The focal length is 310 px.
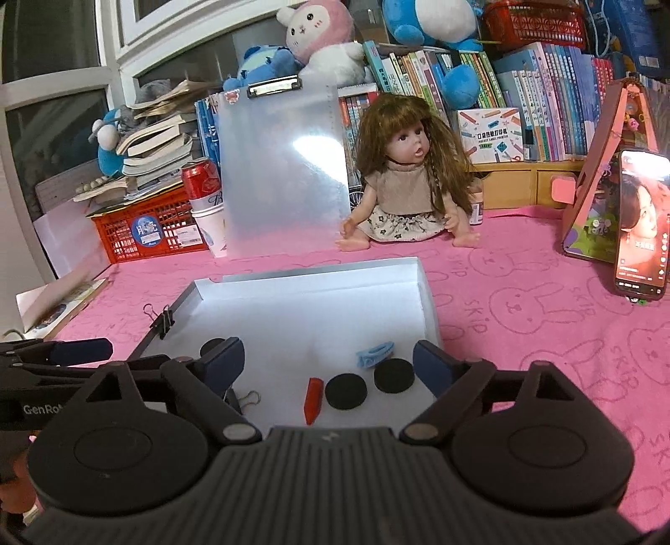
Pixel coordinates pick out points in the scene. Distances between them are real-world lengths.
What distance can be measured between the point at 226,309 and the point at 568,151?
2.139ft

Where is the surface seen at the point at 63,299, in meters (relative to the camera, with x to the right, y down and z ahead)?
(-0.586, 0.073, 0.493)

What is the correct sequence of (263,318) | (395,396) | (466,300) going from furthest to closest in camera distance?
(263,318) > (466,300) > (395,396)

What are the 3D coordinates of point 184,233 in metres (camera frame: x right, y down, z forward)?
(-0.315, -0.070, 0.614)

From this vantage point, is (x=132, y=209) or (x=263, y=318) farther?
(x=132, y=209)

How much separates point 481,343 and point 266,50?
64.8 centimetres

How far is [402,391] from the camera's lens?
0.743 ft

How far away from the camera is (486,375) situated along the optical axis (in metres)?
0.078

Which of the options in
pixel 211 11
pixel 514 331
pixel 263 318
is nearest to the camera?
pixel 514 331

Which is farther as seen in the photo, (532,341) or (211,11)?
(211,11)

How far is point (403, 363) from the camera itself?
24.4cm

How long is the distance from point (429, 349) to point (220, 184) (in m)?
0.500

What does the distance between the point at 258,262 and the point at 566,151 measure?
24.12 inches

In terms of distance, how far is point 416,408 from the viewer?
210mm

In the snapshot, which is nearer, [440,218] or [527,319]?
[527,319]

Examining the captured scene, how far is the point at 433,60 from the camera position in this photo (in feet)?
1.507

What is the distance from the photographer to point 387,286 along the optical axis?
35.5cm

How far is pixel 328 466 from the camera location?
47 mm

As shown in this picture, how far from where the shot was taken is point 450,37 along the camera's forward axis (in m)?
0.437

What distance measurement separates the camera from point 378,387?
0.233m

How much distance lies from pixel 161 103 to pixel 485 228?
0.633 meters

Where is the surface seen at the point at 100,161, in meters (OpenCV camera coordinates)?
(-0.572, -0.260, 0.585)

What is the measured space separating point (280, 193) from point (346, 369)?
343 mm
